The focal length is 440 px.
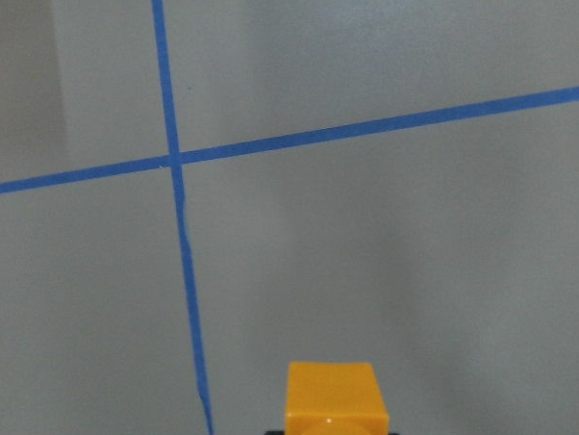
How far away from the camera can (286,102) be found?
13.94 inches

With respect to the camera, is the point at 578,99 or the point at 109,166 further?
the point at 109,166

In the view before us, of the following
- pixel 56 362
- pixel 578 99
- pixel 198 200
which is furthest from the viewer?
pixel 56 362

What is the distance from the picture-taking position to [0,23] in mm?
411

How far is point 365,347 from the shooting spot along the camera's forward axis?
344 mm

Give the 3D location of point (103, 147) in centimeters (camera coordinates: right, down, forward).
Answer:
(-16.2, -6.1, 39.0)

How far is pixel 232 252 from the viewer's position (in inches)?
14.40

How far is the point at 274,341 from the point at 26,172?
271 mm

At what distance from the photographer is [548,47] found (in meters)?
0.312

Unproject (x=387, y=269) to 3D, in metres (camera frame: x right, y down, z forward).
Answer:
(0.075, 0.040, 0.339)

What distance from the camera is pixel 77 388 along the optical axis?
399 mm

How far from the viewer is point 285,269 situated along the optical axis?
35.6cm

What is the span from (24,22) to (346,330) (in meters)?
0.394

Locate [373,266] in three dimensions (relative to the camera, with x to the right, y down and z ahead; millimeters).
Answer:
(65, 37, 341)

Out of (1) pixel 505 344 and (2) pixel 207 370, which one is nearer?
(1) pixel 505 344

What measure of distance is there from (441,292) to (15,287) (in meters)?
0.374

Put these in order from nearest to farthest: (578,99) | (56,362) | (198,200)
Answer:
(578,99), (198,200), (56,362)

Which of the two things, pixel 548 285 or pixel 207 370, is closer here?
pixel 548 285

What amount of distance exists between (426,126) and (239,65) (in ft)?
0.512

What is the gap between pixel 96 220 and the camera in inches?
15.45

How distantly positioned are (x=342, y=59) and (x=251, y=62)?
7.4cm

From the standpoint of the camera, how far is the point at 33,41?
404 millimetres

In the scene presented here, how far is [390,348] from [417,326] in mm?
27
